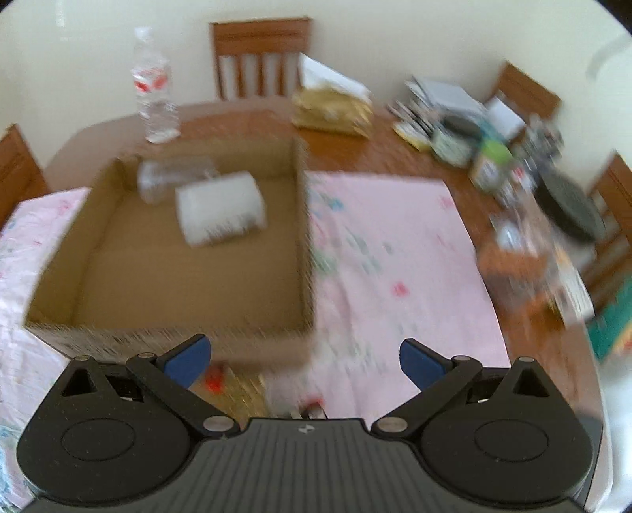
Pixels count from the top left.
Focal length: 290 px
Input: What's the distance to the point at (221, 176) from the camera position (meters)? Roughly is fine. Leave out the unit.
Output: 0.35
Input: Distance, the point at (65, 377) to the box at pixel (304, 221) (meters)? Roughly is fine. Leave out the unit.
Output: 0.21
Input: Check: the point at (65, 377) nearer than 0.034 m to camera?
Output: no
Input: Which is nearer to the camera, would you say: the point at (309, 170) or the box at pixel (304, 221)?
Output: box at pixel (304, 221)
